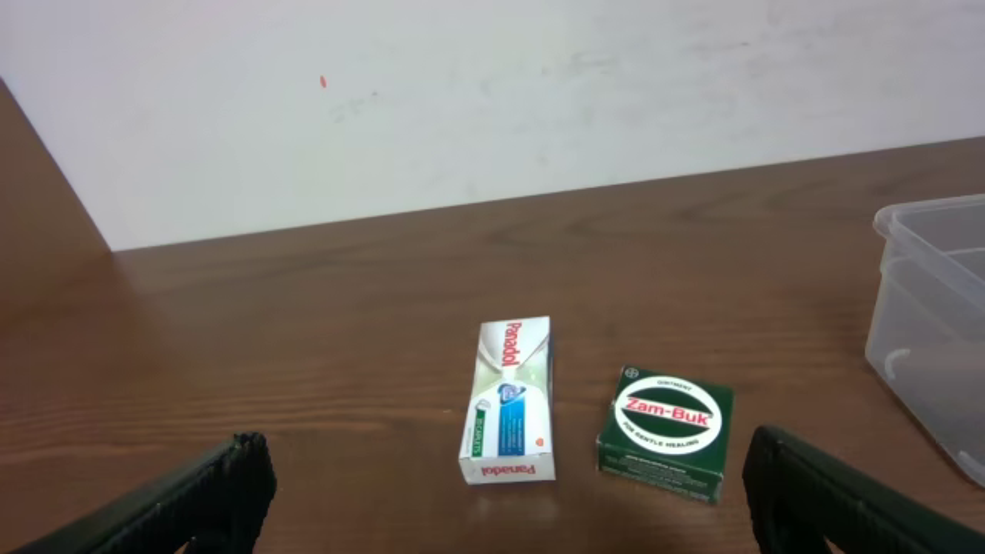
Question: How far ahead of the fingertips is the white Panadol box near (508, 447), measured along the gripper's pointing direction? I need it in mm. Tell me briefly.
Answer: Roughly 130 mm ahead of the tips.

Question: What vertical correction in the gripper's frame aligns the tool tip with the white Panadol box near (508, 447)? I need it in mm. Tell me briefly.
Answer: Move the gripper 127 mm down.

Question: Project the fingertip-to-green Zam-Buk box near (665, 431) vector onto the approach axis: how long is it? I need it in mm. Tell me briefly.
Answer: Approx. 129 mm.

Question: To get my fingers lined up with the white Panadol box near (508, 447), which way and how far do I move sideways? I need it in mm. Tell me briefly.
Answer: Probably 8 mm right.

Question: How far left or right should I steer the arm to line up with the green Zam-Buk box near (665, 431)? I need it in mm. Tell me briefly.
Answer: Around 90 mm right.

